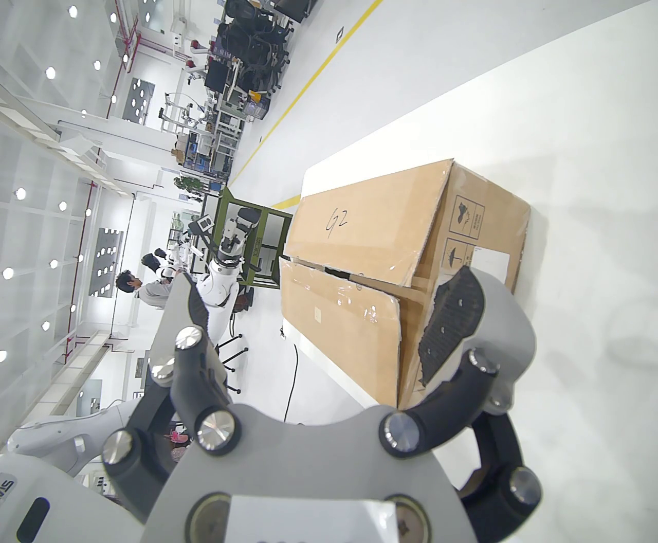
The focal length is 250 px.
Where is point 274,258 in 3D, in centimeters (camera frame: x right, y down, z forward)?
(-41.8, -2.3, 233.7)

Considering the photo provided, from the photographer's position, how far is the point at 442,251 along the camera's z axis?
0.21m

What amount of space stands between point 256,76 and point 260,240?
3.67 m

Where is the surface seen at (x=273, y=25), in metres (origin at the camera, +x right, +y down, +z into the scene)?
(-0.716, -3.811, 3.731)

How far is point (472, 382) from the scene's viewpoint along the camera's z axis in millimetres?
61

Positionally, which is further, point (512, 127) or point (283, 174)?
point (283, 174)

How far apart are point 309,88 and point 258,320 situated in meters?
2.89

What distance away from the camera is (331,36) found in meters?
2.60

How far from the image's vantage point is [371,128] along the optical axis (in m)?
1.72

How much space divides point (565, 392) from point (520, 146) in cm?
29.1

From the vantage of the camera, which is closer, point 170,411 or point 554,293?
point 170,411

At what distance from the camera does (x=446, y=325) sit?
0.08m

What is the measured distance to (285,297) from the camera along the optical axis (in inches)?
19.00

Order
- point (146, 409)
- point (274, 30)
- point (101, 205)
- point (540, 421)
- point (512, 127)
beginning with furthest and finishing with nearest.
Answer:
1. point (101, 205)
2. point (274, 30)
3. point (512, 127)
4. point (540, 421)
5. point (146, 409)

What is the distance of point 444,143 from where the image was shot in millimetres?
394

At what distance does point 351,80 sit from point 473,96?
2159 mm

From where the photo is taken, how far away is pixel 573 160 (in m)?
0.24

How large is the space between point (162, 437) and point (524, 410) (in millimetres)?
361

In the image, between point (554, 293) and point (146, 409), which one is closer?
point (146, 409)

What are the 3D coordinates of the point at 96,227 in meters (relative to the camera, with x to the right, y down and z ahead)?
(-5.787, -0.886, 6.172)

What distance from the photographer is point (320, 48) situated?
2.82 metres

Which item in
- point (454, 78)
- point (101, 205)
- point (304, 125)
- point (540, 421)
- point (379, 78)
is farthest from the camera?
point (101, 205)

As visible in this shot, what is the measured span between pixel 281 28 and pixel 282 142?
216.6cm
